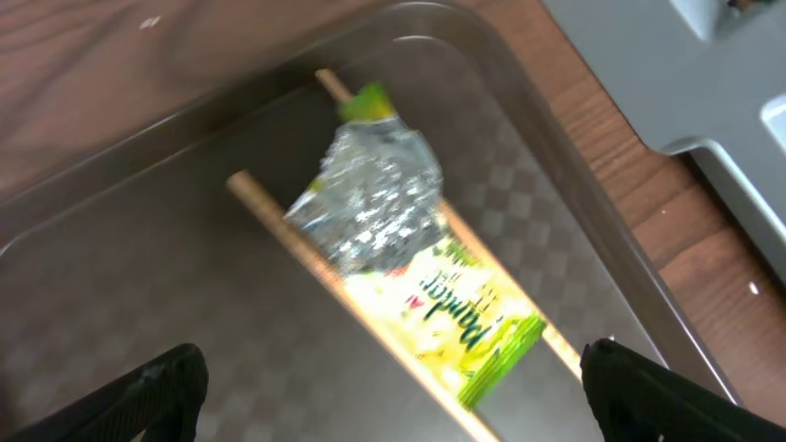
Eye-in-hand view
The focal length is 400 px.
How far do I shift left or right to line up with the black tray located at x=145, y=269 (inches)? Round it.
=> I'd say 5 in left.
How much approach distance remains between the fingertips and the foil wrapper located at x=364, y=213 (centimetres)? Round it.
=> 8 cm in the pointing direction.
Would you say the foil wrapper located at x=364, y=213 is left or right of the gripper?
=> The foil wrapper located at x=364, y=213? left.
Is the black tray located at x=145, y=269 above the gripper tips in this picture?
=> Yes.
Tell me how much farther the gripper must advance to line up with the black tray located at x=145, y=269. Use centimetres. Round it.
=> Estimated 9 cm.
